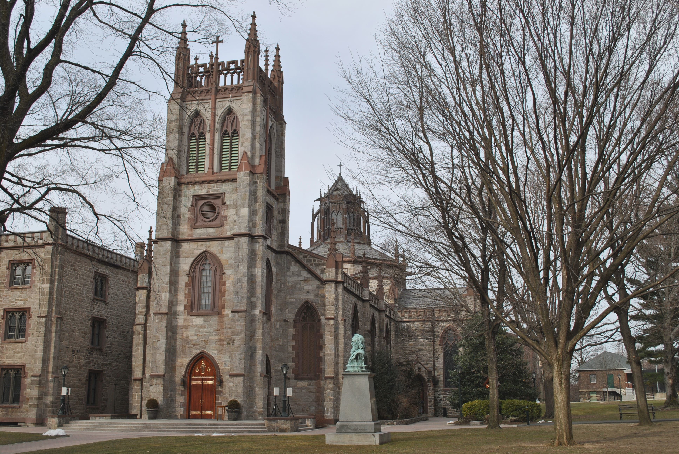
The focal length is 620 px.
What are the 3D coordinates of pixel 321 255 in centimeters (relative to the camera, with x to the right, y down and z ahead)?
(-121, 192, 4159)

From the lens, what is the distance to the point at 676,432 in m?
18.7

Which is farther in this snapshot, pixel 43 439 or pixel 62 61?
pixel 43 439

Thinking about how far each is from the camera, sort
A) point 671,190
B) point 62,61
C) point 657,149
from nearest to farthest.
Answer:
point 62,61 → point 657,149 → point 671,190

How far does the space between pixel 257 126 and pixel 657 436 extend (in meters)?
22.6

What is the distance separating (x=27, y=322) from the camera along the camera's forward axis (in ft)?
99.3

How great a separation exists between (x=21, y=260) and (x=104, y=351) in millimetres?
6883

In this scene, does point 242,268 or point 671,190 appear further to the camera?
point 242,268

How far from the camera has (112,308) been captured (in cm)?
3559

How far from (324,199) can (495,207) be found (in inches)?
1630

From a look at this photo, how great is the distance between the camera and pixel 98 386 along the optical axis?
33938 mm

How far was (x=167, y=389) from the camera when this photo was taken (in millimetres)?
29406

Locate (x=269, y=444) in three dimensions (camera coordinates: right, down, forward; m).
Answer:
(-1.90, 5.97, 16.97)

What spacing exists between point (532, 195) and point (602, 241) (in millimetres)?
3677

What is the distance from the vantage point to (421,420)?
3978cm

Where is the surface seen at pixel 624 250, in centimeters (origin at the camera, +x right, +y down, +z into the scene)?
(673, 57, 1463)

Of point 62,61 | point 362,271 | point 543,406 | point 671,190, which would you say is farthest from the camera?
point 543,406

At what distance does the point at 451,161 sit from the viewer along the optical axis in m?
17.5

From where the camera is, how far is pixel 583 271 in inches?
799

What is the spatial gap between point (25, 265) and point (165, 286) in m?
7.43

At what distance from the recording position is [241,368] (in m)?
28.5

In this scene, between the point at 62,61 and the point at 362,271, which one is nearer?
the point at 62,61

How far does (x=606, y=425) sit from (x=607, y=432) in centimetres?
373
